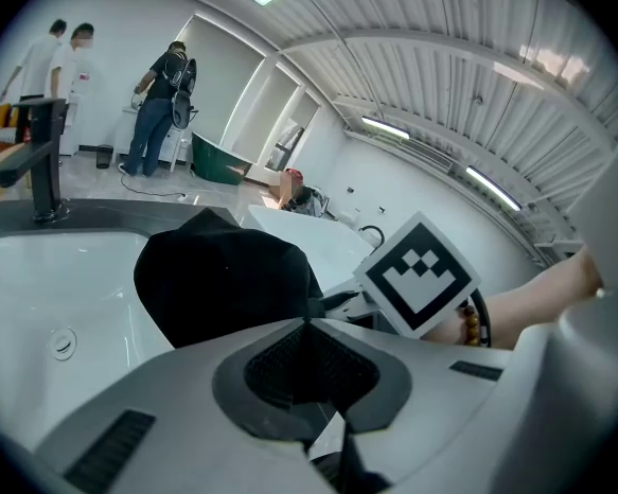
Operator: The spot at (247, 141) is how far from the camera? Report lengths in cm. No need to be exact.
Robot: 303 cm.
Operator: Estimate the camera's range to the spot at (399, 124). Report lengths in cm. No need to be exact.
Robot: 283 cm.
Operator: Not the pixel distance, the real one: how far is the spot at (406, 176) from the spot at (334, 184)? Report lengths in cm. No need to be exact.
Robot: 220 cm.
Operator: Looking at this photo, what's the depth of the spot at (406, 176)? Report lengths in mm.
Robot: 3688 mm.
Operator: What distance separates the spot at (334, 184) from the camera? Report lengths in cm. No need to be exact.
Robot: 498 cm.
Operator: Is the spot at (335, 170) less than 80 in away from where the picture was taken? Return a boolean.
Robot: False
